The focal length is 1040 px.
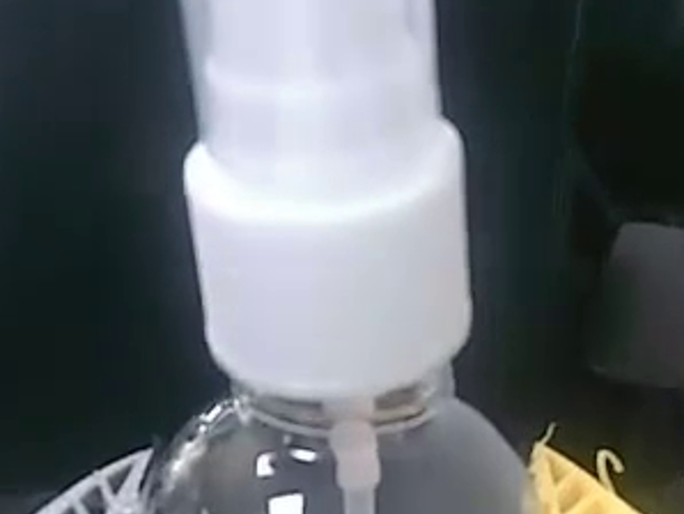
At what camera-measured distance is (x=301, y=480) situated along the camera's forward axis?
0.105m

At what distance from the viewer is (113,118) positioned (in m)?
0.459

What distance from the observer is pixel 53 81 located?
45.4cm

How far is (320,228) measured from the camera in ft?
0.306

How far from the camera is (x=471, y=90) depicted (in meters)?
0.423

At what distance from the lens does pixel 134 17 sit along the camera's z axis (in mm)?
438

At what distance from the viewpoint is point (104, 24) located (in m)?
0.440

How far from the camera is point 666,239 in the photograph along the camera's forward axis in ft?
2.489
